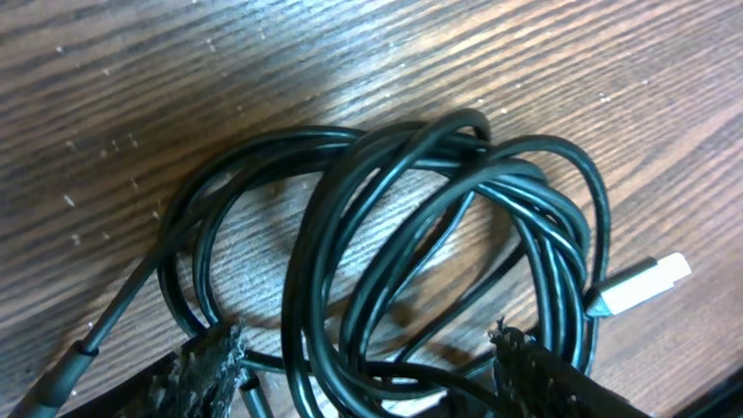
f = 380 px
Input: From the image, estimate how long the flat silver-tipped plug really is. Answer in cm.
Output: Around 3.4 cm long.
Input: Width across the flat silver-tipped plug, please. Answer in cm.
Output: Close to 1.1 cm.
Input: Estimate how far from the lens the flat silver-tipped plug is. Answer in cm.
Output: Roughly 11.7 cm.
